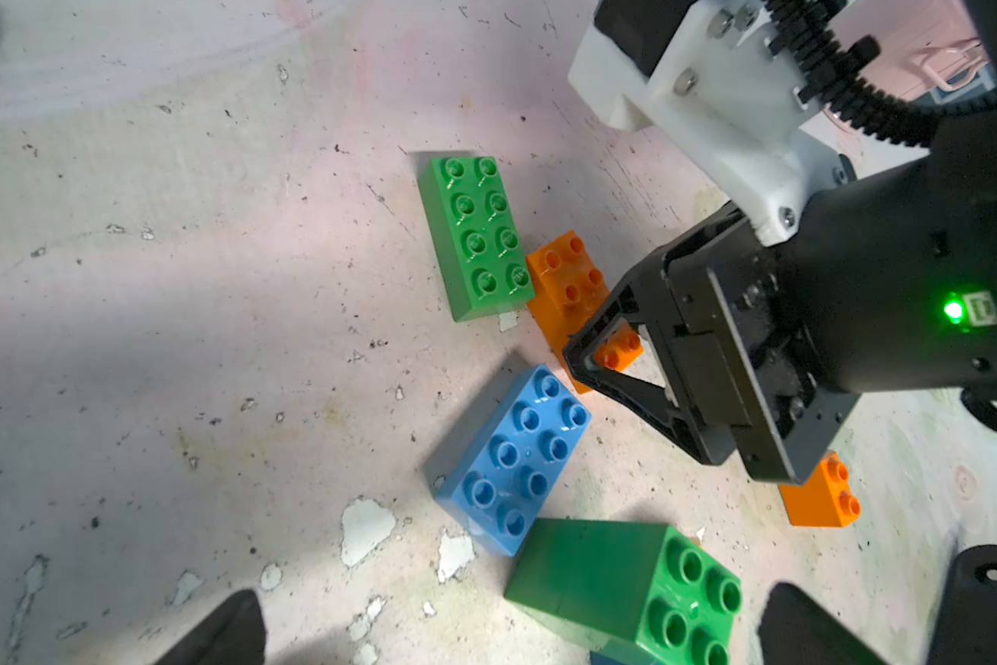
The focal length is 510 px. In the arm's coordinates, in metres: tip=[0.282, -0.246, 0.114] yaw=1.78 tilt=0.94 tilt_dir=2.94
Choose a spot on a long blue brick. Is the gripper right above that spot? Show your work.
Long blue brick: at (496, 487)
Going straight down, the gripper lands at: (372, 557)
Error right in the image ~ 0.037 m
Error up in the image ~ 0.021 m
Image right, in the arm's axes = (cos(yaw), sin(yaw)) = (cos(1.78), sin(1.78)) = (-0.208, 0.978)
Image up, in the arm's axes = (-sin(yaw), cos(yaw)) = (-0.978, -0.208)
Move = error right * image right + error up * image up = 0.037 * (-0.208, 0.978) + 0.021 * (-0.978, -0.208) = (-0.028, 0.032) m
Target = tip + move = (0.282, -0.246) + (-0.028, 0.032) = (0.254, -0.214) m
Distance to move = sqrt((-0.028)**2 + 0.032**2) = 0.043 m
Lined up (within 0.02 m)? 0.043 >= 0.02, so no
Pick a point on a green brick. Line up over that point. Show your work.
Green brick: at (461, 187)
Going straight down, the gripper lands at: (372, 557)
Error right in the image ~ 0.019 m
Error up in the image ~ 0.133 m
Image right, in the arm's axes = (cos(yaw), sin(yaw)) = (cos(1.78), sin(1.78)) = (-0.208, 0.978)
Image up, in the arm's axes = (-sin(yaw), cos(yaw)) = (-0.978, -0.208)
Move = error right * image right + error up * image up = 0.019 * (-0.208, 0.978) + 0.133 * (-0.978, -0.208) = (-0.134, -0.009) m
Target = tip + move = (0.282, -0.246) + (-0.134, -0.009) = (0.148, -0.255) m
Distance to move = sqrt((-0.134)**2 + (-0.009)**2) = 0.134 m
Lined up to begin with (within 0.02 m)? 0.134 >= 0.02, so no
